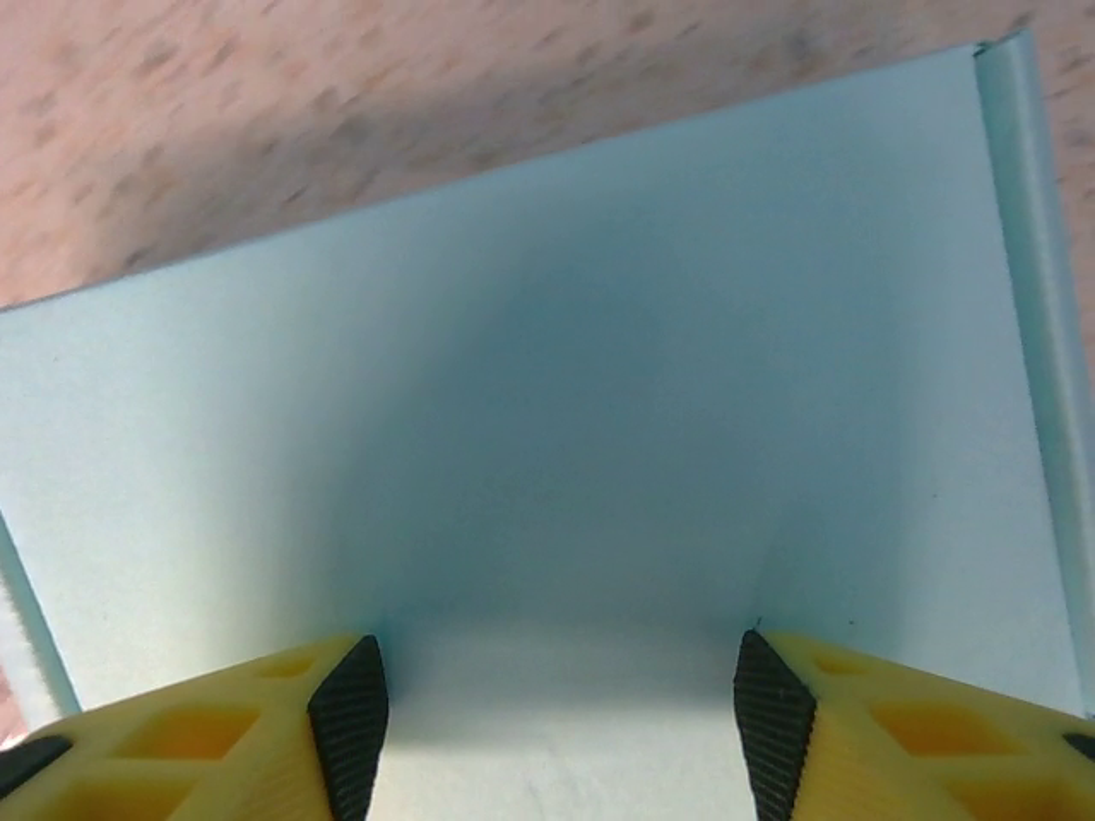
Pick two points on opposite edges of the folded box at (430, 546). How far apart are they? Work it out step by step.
Real size ≈ 14.6 cm
Edge pixels: (41, 650), (1027, 388)
Size in the image = √((1027 − 41)² + (650 − 388)²) = 1020 px
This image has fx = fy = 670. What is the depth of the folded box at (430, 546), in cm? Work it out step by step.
Distance from the camera = focal length × real size ÷ size in the image = 670 × 14.6 ÷ 1020 = 9.6 cm
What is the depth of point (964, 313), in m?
0.090
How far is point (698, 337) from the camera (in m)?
0.090
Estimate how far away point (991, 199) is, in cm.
8.7
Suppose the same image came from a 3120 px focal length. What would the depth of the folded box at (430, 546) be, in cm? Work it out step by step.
Distance from the camera = focal length × real size ÷ size in the image = 3120 × 14.6 ÷ 1020 = 44.7 cm
